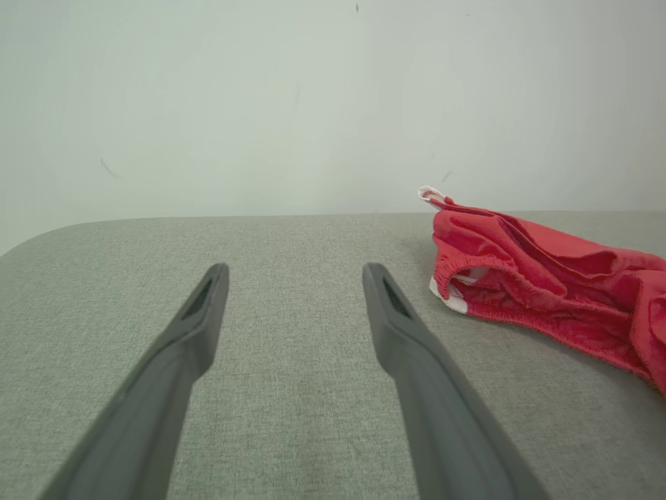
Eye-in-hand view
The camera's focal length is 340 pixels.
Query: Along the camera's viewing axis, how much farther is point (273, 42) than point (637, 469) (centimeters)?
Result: About 27.8 cm
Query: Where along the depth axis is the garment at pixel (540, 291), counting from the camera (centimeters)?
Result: About 22.9 cm
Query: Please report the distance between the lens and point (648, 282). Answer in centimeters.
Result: About 22.3 cm
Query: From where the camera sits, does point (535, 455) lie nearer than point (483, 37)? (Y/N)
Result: Y
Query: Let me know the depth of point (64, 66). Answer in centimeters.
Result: About 41.6 cm
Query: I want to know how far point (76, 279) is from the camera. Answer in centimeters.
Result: About 27.5 cm
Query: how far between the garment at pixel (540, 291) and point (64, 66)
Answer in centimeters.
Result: About 60.6 cm
